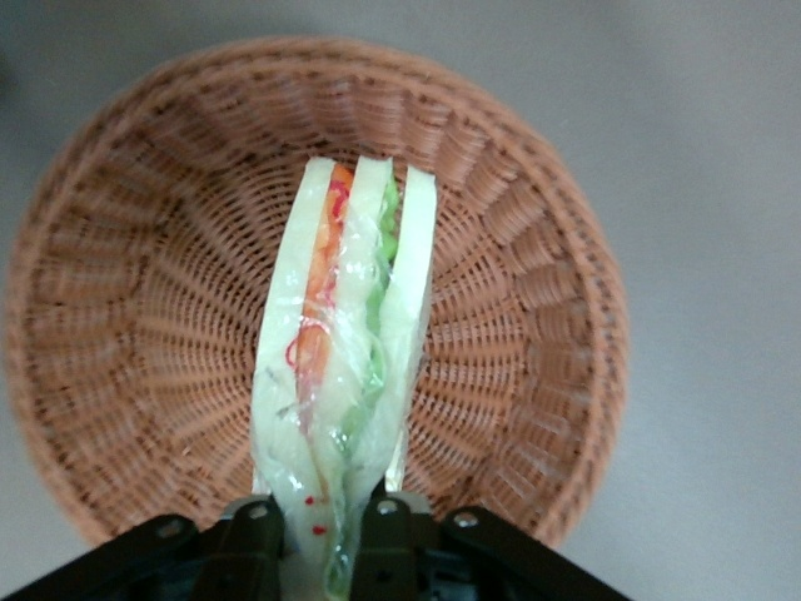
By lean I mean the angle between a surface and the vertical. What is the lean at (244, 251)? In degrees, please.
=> 82
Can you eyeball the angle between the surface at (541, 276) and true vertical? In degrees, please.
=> 26
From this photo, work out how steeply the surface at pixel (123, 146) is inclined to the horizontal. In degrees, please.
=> 61
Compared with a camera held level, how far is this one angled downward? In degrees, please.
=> 81
